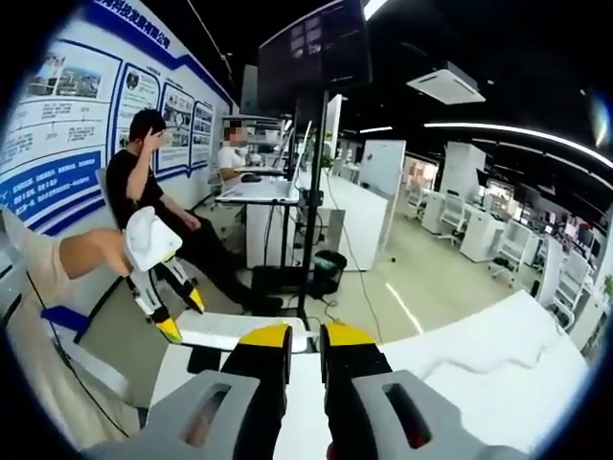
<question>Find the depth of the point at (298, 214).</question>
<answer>1.69 m</answer>
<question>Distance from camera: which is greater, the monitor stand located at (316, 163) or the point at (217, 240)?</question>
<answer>The point at (217, 240)</answer>
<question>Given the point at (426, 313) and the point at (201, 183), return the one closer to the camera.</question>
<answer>The point at (426, 313)</answer>
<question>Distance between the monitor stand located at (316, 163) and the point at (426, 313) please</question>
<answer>1.53 m</answer>
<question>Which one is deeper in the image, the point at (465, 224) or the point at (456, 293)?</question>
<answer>The point at (465, 224)</answer>
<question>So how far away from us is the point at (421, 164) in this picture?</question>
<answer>4.51 m</answer>
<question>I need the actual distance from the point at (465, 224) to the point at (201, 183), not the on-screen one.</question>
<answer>4.85 m</answer>
